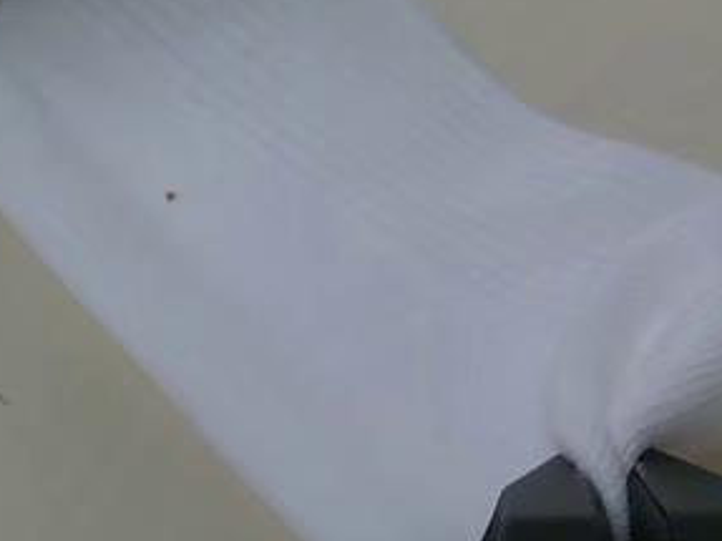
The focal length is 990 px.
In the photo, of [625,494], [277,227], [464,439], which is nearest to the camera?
[625,494]

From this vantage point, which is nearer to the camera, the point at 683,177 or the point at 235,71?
the point at 683,177

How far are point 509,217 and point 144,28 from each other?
0.076 m

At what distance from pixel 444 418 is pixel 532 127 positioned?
0.054m

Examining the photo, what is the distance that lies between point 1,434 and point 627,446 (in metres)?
0.093

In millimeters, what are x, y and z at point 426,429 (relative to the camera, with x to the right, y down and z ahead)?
(8, 19, 118)

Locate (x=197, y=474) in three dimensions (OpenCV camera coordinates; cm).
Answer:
(-2.1, 2.7, 13.0)

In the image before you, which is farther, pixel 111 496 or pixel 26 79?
pixel 26 79

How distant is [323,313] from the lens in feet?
0.442

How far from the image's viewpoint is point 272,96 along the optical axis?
0.162 meters

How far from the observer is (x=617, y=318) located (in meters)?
0.099

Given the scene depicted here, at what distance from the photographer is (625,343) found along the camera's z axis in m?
0.095

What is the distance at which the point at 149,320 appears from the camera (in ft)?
0.476

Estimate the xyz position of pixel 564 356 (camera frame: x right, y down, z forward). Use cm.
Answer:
(2.1, 0.9, 10.1)

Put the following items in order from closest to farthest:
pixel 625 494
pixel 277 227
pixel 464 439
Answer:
pixel 625 494
pixel 464 439
pixel 277 227

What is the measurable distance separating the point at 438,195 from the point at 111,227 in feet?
0.165

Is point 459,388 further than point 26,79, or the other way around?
point 26,79

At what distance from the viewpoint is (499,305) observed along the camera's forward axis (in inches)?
4.95

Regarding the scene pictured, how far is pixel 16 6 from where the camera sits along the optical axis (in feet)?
0.620

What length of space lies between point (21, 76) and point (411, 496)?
0.109 metres

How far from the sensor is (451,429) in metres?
0.117

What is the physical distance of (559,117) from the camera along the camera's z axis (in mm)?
164

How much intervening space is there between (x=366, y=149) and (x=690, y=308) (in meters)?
0.071
